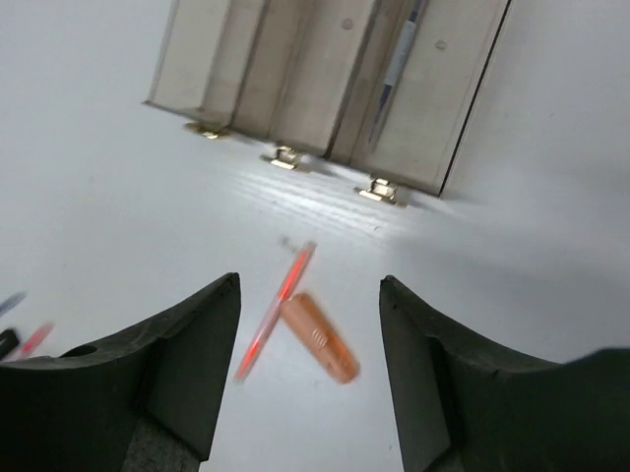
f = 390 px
Where along the depth axis is pixel column 362, row 182, counting from the camera in meters? Format: JSON

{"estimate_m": 0.315}

How far apart, point to point, are the stubby orange pen seen at column 320, row 339 and pixel column 46, row 321 in meters? Format: JSON

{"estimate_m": 0.340}

So how far away from us is the thin red pen seen at column 274, row 312 in this picture in meters? Format: JSON

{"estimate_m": 0.345}

How far is it from pixel column 387, row 69 over to the thin red pen seen at column 274, row 312 in meters? Format: JSON

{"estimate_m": 0.225}

How much farther than the stubby orange pen seen at column 320, row 339 is pixel column 46, row 321 from the camera in meters? Format: JSON

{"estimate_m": 0.121}

